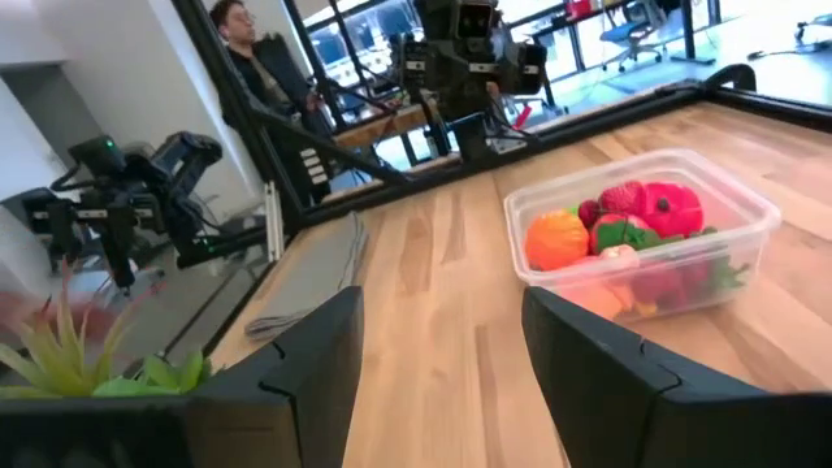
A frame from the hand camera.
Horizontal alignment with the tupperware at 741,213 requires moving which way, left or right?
Right.
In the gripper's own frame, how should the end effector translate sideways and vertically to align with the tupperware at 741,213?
Right: 22.2 centimetres and down: 3.6 centimetres.
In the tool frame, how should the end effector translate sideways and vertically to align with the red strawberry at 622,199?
Right: 16.4 centimetres and down: 4.3 centimetres.
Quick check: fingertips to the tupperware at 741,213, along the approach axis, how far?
Approximately 18.9 centimetres.
